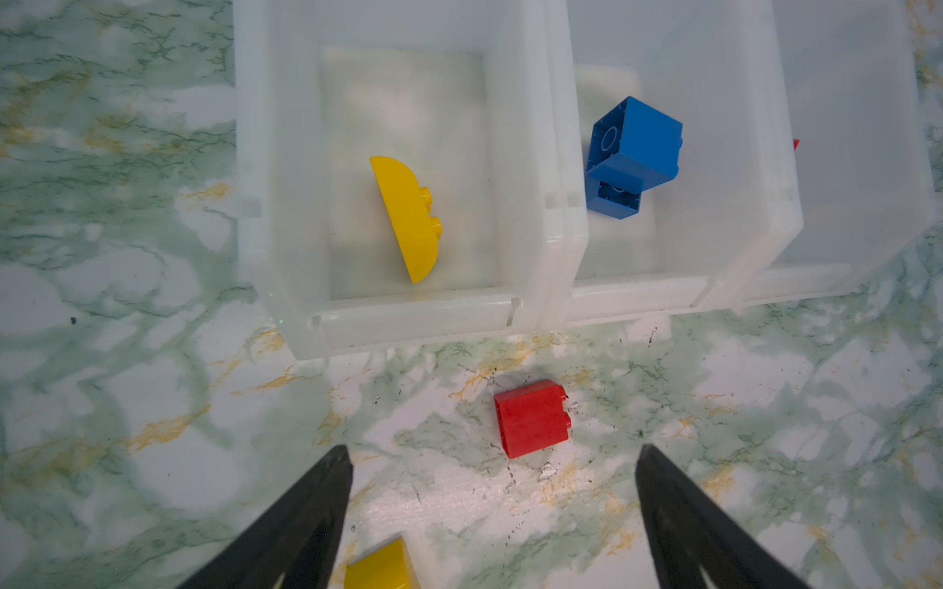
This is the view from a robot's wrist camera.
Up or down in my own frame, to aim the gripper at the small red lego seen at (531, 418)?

down

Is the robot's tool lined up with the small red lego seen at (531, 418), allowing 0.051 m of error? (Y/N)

N

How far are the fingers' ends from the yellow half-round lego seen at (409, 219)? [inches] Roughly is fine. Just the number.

5

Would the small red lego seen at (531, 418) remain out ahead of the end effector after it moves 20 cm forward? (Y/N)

N

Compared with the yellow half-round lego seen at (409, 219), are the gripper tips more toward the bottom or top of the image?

bottom

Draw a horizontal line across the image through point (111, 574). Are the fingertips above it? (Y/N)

Y

